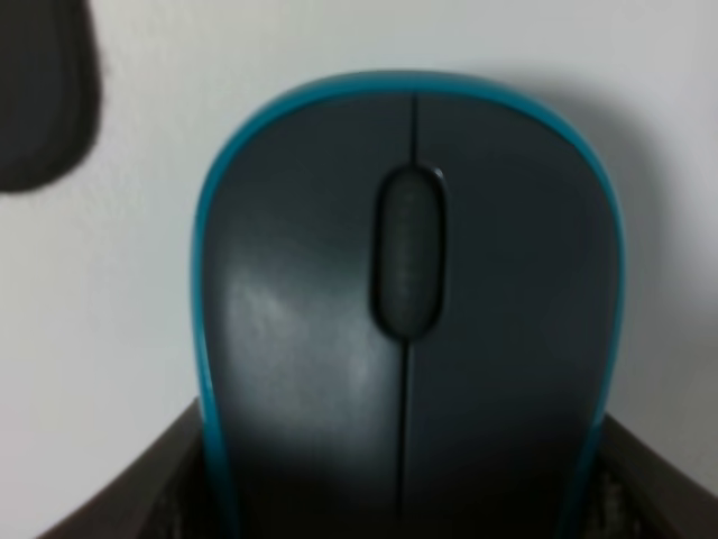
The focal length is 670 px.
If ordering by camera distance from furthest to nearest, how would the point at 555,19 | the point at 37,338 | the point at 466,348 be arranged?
1. the point at 37,338
2. the point at 555,19
3. the point at 466,348

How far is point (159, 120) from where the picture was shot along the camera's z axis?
0.12 meters

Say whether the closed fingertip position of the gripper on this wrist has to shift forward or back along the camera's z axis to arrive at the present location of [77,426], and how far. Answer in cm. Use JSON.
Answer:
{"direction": "forward", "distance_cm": 2.8}

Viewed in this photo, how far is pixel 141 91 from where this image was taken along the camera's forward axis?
0.397 ft

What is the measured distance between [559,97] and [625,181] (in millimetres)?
20

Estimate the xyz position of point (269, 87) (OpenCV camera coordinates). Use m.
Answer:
(-0.015, -0.033, 0.120)

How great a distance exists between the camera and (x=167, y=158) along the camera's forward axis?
0.12m

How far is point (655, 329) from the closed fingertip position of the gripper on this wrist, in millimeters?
59

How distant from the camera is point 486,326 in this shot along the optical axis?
0.303ft

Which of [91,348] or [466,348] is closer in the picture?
[466,348]

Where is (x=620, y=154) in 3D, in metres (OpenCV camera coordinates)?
(0.047, -0.021, 0.120)

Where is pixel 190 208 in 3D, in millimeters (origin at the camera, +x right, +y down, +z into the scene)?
(-31, -12, 127)

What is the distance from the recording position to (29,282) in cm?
13.3

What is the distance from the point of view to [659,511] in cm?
9.5

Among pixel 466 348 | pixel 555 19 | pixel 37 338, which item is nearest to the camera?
pixel 466 348

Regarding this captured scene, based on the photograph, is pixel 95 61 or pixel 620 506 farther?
pixel 95 61

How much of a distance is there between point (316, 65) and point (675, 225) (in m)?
0.07

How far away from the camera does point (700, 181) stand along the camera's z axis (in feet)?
0.40

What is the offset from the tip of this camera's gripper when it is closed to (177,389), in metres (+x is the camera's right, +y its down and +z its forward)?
(-0.042, -0.006, 0.023)

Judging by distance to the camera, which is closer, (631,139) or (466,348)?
(466,348)

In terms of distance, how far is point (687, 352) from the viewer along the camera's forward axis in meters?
0.14

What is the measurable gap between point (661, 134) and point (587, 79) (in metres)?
0.02

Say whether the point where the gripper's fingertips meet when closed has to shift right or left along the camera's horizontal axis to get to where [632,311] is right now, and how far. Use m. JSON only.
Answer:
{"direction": "right", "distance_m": 0.049}

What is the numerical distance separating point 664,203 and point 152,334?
0.10 m

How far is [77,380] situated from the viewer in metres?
0.14

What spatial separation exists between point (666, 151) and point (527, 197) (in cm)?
4.2

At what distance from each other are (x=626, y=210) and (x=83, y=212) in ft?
0.33
